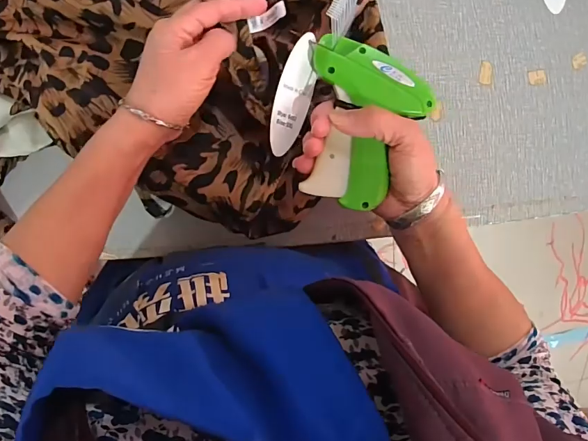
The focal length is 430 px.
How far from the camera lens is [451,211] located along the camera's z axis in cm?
33.6

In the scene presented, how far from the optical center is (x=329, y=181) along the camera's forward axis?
0.325 metres

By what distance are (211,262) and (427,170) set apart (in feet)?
0.615

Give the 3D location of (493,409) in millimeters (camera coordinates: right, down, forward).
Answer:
(95, 89, 172)

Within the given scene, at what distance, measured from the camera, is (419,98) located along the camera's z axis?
1.027 feet

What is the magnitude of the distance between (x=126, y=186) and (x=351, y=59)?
0.190m

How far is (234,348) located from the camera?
0.763 ft

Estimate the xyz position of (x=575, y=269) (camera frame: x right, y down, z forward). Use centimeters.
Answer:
(95.7, 17.5, 122.0)

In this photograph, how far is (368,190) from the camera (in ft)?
1.062

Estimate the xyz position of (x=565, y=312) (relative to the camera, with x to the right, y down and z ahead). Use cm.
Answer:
(94.6, 32.8, 125.0)

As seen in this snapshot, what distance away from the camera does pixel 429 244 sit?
343 millimetres

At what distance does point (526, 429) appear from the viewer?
0.165m

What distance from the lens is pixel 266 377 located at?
0.676 feet

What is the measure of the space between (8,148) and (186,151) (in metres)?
0.215

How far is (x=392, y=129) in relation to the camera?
11.74 inches

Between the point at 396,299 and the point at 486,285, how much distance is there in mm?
157

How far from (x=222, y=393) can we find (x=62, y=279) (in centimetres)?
15.5
